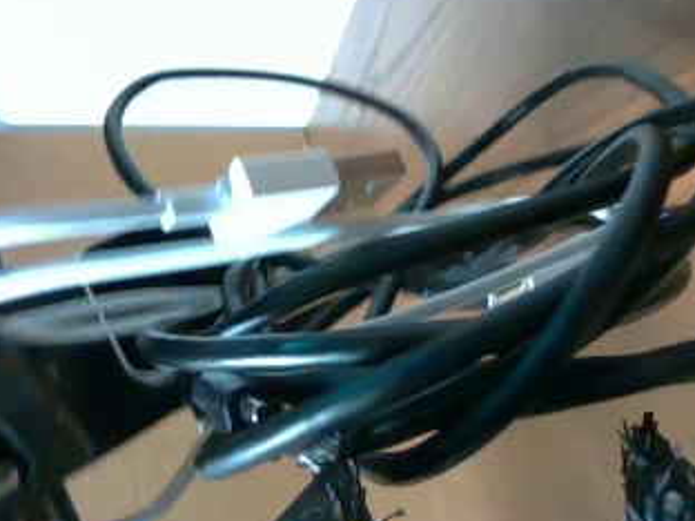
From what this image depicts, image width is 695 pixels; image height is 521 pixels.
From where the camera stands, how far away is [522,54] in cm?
36.9

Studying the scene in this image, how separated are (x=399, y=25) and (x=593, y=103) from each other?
0.290 m

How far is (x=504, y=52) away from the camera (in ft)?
1.279

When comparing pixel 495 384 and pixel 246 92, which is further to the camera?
pixel 246 92

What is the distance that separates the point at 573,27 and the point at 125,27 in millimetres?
541

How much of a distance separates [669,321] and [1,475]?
0.218 metres

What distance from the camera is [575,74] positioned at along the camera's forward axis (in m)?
0.317

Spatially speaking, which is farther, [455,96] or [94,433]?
[455,96]

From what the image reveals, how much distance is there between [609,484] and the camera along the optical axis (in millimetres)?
311

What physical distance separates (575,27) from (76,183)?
2.349 ft

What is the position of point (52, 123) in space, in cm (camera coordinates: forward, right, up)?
(91.8, -33.9, 16.1)

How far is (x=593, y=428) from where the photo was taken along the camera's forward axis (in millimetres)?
323

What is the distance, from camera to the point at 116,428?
0.195 meters

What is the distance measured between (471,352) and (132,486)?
806 mm

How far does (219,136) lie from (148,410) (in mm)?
774

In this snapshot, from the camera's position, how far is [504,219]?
0.350 ft

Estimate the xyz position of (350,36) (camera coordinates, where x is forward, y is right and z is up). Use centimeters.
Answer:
(71.6, 0.6, 21.9)

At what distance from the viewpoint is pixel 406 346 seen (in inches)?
3.73

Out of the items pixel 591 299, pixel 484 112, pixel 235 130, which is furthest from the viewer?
pixel 235 130

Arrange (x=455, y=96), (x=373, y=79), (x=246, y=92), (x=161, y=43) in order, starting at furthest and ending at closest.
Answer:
1. (x=246, y=92)
2. (x=161, y=43)
3. (x=373, y=79)
4. (x=455, y=96)

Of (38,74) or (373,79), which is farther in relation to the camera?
(38,74)

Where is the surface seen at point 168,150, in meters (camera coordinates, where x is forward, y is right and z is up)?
(0.928, -0.211, 0.134)

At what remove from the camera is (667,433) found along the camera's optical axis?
26.7 centimetres
